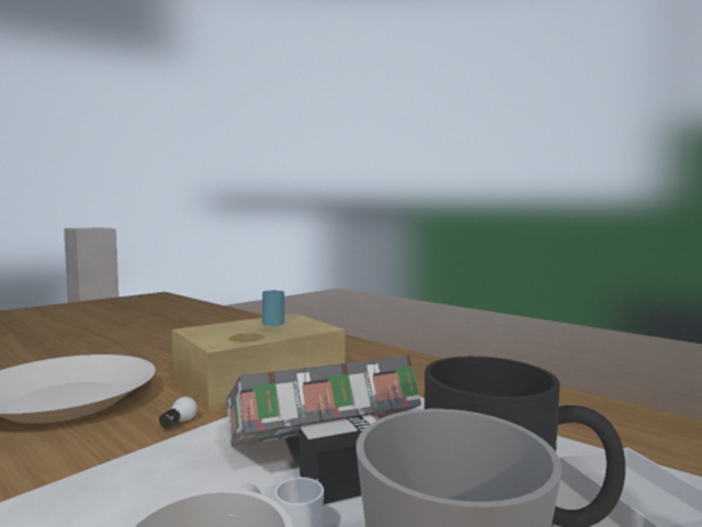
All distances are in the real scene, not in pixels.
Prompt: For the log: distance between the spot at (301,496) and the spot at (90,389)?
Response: 334 mm.

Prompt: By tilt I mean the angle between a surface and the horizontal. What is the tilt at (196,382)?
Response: 90 deg.

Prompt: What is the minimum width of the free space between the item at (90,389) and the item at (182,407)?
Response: 49 mm.

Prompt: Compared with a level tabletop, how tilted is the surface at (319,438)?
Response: 0 deg.

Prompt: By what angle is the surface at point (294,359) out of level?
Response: 90 deg.

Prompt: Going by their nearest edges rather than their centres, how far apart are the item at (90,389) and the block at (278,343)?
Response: 23 mm.

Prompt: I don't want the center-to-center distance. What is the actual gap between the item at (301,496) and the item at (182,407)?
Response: 169 mm.

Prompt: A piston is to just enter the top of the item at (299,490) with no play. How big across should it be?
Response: 28 mm.

